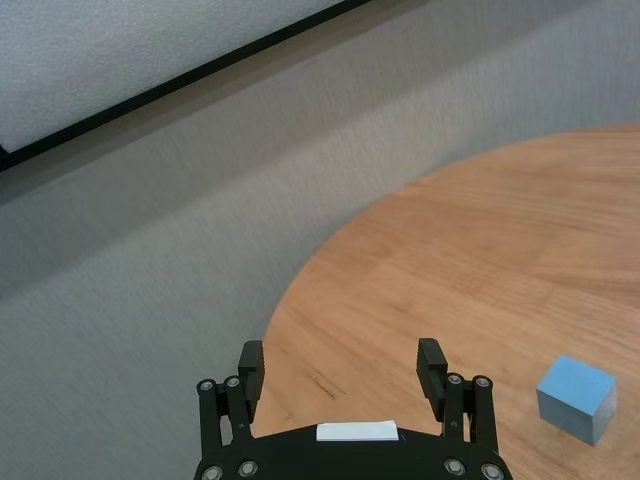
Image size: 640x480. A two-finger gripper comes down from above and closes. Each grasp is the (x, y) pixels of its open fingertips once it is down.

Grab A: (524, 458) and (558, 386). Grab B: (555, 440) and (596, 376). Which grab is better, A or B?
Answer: B

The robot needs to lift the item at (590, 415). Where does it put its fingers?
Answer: [[542, 454], [602, 363]]

